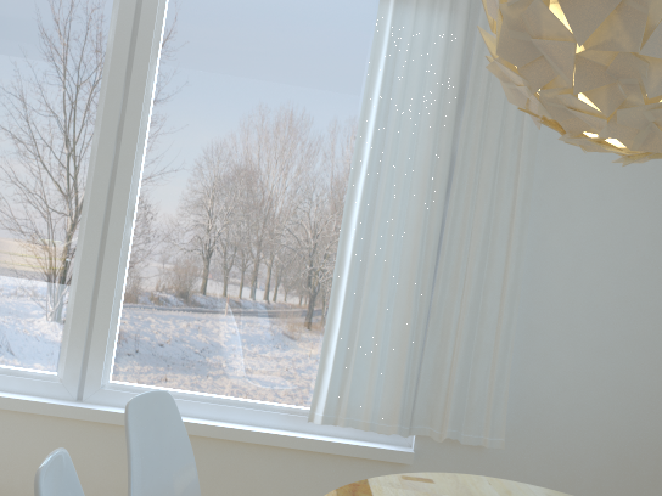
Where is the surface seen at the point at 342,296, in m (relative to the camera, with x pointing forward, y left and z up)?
(4.28, -0.05, -0.19)

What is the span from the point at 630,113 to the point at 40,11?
3097 millimetres

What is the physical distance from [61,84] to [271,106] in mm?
854

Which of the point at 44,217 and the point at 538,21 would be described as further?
the point at 44,217

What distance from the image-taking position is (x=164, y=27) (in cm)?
439

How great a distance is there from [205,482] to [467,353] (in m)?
1.17

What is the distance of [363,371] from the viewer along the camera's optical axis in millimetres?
4251

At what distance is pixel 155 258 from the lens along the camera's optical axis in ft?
14.5

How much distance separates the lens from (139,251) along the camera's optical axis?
441 centimetres

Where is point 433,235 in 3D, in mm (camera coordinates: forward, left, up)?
(4253, -407, 51)

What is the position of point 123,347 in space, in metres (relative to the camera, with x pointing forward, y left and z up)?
(4.41, 0.84, -0.40)

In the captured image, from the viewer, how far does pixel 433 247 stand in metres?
4.26

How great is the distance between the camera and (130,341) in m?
4.41

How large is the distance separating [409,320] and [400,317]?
0.12 feet

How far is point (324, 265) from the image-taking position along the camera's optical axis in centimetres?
444

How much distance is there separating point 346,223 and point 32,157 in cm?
130

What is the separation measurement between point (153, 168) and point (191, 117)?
10.2 inches

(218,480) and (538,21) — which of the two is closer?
(538,21)

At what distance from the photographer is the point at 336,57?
4.43 m

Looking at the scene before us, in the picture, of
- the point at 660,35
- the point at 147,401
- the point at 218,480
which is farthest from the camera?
the point at 218,480

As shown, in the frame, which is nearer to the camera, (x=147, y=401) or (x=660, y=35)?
(x=660, y=35)

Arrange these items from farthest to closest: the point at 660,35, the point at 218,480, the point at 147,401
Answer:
the point at 218,480
the point at 147,401
the point at 660,35

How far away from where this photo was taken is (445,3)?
428cm
